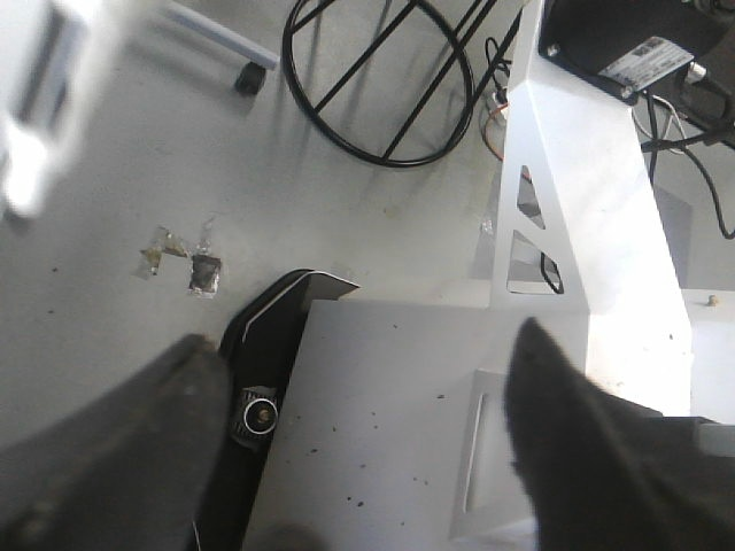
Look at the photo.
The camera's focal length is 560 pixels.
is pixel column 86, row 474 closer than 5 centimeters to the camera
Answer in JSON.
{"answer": false}
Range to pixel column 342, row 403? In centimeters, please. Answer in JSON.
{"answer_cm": 71.1}
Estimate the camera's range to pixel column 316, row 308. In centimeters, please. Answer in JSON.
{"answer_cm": 87.4}
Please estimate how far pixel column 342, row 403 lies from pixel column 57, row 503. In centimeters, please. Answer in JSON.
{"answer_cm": 66.2}
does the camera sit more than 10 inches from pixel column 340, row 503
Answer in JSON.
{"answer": true}
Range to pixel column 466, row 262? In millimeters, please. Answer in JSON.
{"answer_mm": 1231}
